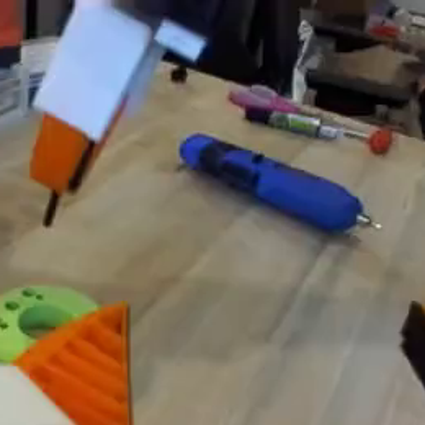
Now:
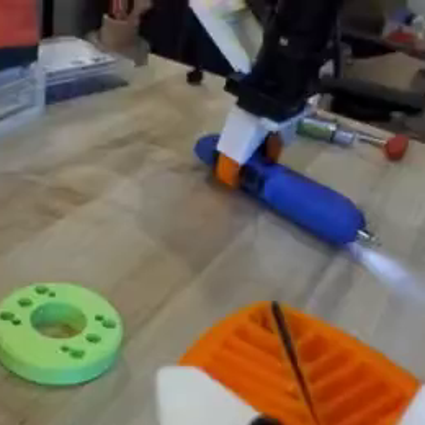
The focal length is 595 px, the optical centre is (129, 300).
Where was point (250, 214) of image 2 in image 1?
[236, 213]
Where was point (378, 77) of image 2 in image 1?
[362, 71]
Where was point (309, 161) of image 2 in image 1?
[296, 155]
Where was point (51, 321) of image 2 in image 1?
[38, 323]
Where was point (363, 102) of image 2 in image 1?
[347, 96]
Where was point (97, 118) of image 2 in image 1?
hidden
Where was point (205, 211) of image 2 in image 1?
[191, 209]
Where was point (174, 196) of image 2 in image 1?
[160, 195]
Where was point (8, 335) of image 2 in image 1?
out of view
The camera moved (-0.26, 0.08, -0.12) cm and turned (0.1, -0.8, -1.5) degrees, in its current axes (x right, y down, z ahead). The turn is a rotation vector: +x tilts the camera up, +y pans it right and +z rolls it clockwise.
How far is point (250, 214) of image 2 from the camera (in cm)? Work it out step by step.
Same point in image 1: (236, 213)
Lens distortion: small
With the camera's turn undone = (236, 213) rotated by (-0.1, 0.8, 1.5) degrees = (247, 217)
Disparity in x = 247 - 250 = -3 px, too small to triangulate
Estimated depth ≈ 60.9 cm
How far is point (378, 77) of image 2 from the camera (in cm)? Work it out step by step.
Same point in image 1: (362, 71)
Lens distortion: small
With the camera's turn undone = (362, 71) rotated by (-0.1, 0.8, 1.5) degrees = (377, 77)
Disparity in x = 377 - 378 = -1 px, too small to triangulate
Estimated depth ≈ 136.1 cm
